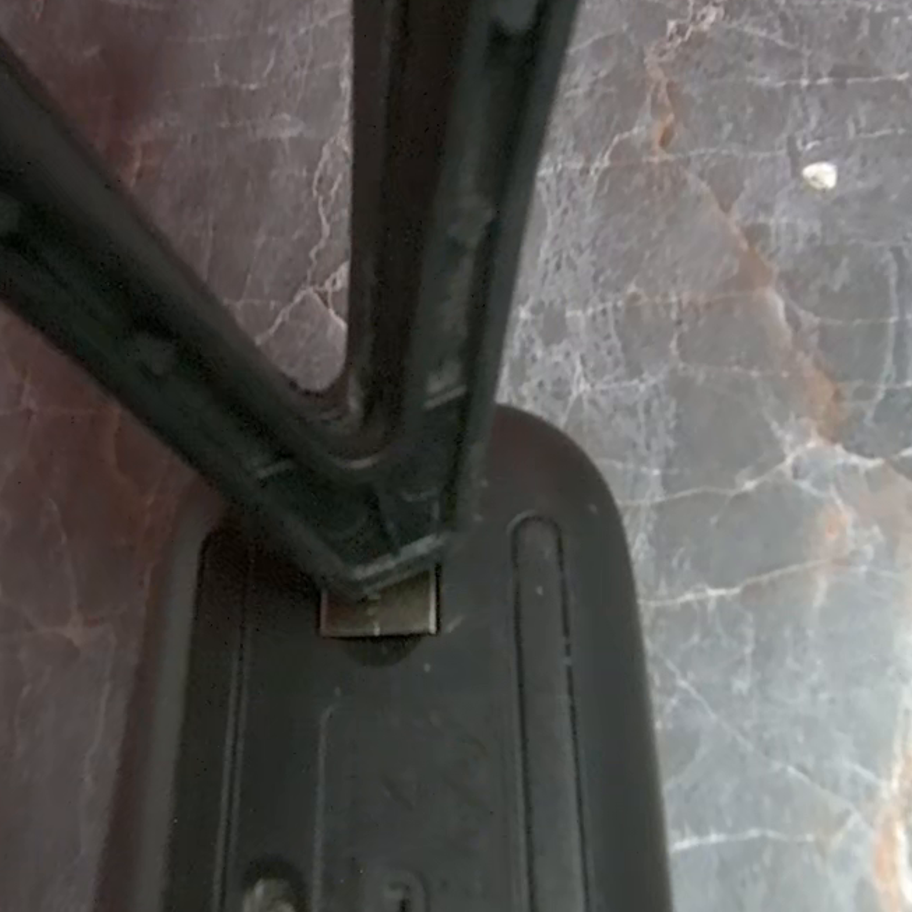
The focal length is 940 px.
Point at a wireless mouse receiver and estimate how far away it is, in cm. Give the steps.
Pixel: (374, 613)
Edge pixels: (318, 619), (439, 602)
Apparent size = √((439 − 318)² + (619 − 602)²) = 122 px
Physical size ≈ 1.2 cm
Distance from the camera = focal length × physical size ÷ apparent size = 940 × 1.2 ÷ 122 = 9.2 cm
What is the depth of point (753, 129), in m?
0.14
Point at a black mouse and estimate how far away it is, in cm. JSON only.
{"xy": [409, 827], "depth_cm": 8.5}
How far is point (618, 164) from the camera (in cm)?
14.4
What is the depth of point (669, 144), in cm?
14.4
